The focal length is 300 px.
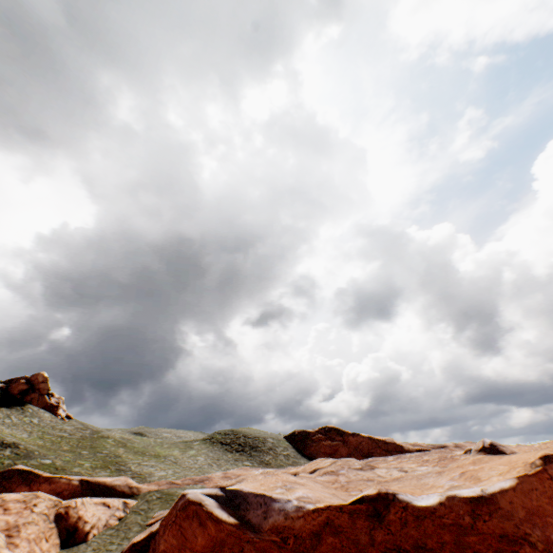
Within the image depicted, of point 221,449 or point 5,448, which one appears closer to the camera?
point 5,448

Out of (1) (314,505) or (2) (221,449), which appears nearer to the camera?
(1) (314,505)

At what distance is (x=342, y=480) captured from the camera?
23041 mm

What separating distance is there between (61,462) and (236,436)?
2946 cm

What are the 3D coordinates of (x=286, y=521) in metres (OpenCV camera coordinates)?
(0.52, 12.65, 15.45)

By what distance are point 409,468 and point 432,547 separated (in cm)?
1302

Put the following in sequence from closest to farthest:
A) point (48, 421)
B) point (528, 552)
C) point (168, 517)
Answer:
point (528, 552) → point (168, 517) → point (48, 421)

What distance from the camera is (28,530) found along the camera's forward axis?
2027 cm

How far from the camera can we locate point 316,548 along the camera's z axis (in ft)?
49.2

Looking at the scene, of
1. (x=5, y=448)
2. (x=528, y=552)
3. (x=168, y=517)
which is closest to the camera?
(x=528, y=552)

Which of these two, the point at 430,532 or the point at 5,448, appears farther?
the point at 5,448

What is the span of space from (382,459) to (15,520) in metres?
40.5

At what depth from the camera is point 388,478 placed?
75.8ft

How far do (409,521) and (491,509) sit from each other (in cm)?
363

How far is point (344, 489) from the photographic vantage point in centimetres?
2165

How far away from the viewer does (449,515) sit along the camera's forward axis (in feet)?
45.5

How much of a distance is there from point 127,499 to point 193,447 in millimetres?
27931

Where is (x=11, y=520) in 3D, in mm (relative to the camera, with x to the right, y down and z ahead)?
(-18022, 16730, 20581)

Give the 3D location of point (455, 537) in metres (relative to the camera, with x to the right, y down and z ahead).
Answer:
(8.17, 11.97, 13.68)

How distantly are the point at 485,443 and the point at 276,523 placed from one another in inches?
1084

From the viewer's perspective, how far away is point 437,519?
46.0 ft

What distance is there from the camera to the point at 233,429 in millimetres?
64508

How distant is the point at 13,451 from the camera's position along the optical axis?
3791cm
